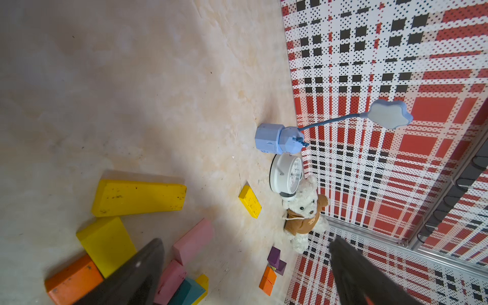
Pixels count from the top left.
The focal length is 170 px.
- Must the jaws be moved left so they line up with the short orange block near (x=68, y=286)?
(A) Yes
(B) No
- (A) Yes
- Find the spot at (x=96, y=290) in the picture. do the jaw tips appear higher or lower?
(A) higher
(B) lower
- (A) higher
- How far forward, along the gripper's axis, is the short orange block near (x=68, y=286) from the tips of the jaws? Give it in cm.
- 1.7cm
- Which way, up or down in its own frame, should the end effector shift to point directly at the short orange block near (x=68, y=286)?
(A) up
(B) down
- (B) down
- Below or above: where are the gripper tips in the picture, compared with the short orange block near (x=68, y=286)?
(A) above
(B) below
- (A) above
